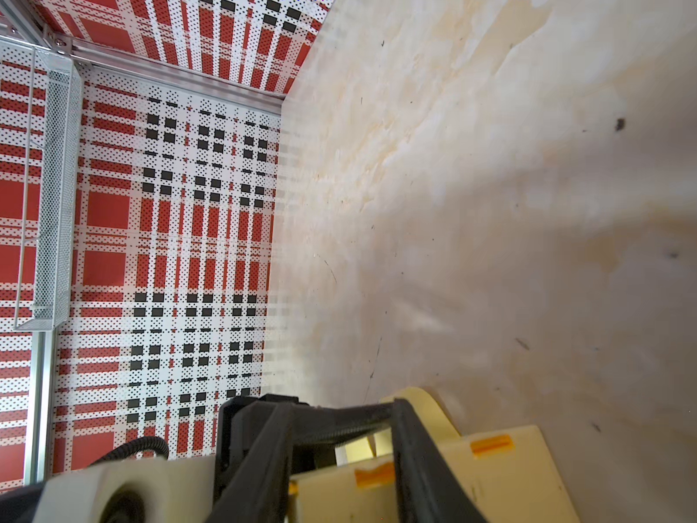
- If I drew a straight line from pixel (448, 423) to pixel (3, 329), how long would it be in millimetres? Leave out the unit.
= 804
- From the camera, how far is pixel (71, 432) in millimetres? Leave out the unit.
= 594
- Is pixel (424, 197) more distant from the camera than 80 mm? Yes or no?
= yes
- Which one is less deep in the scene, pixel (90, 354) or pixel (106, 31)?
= pixel (106, 31)
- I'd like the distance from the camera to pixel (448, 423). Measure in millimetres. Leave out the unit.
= 163
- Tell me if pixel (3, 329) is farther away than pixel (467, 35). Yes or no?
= yes
